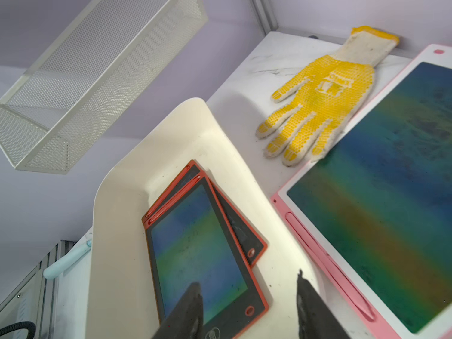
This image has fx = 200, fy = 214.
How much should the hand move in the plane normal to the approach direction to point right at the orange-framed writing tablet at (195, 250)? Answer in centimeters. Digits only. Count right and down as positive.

-7.4, 12.9

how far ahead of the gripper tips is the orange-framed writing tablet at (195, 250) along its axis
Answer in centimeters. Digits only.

15.2

